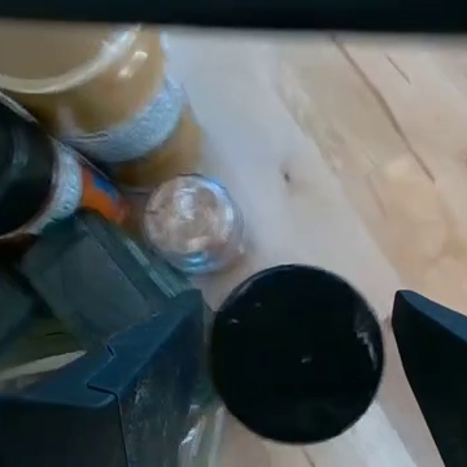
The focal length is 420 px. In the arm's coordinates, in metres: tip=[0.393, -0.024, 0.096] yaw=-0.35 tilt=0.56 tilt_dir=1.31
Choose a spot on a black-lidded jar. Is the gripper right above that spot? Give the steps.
Black-lidded jar: pixel (295, 350)
Going straight down, the gripper lands at: (300, 306)
Error right in the image ≈ -0.001 m
Error up in the image ≈ -0.011 m
Image right, in the arm's axes = (cos(yaw), sin(yaw)) = (cos(-0.35), sin(-0.35)) = (0.939, -0.343)
Image up, in the arm's axes = (-sin(yaw), cos(yaw)) = (0.343, 0.939)
Move = error right × image right + error up × image up = -0.001 × (0.939, -0.343) + (-0.011) × (0.343, 0.939) = (-0.005, -0.010) m
New position = tip + move = (0.393, -0.024) + (-0.005, -0.010) = (0.388, -0.034) m
Length of the move = √((-0.005)² + (-0.010)²) = 0.011 m
Lined up (within 0.02 m)? 0.011 < 0.02, so yes
